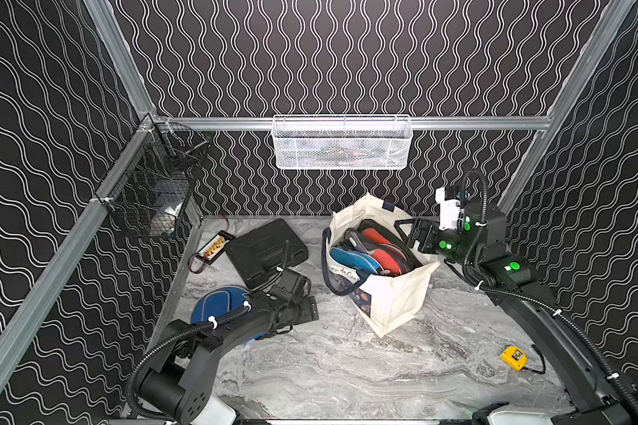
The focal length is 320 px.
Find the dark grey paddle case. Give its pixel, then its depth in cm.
(372, 234), 99.4 cm
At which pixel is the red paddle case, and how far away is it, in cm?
(392, 257), 87.8 cm
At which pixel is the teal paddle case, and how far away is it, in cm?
(346, 257), 95.5 cm
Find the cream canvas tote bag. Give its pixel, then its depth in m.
(368, 257), 0.878 m
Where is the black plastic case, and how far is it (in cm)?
(250, 253), 104.7 cm
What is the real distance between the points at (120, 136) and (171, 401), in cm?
72.3
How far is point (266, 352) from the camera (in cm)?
90.2
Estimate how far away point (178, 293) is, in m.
1.046
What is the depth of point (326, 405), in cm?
81.4
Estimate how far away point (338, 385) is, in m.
0.843
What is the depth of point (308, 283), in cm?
76.9
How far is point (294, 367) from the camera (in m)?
0.875
